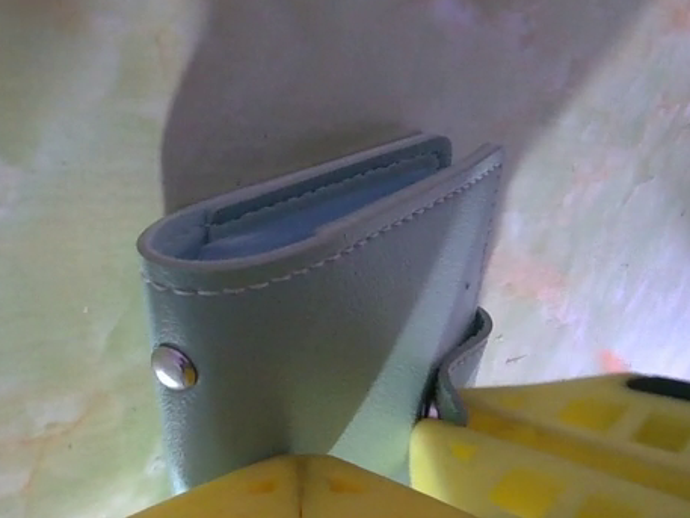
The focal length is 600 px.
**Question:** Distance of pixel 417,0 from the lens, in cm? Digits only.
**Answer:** 10.6

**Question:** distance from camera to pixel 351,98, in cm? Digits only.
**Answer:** 10.2

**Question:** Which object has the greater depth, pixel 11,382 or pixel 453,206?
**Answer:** pixel 453,206

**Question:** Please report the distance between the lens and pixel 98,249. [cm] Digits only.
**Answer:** 7.6

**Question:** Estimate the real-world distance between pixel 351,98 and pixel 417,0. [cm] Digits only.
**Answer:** 2.2

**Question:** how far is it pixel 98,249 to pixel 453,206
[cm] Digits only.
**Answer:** 5.8

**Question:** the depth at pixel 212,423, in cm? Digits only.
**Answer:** 8.0

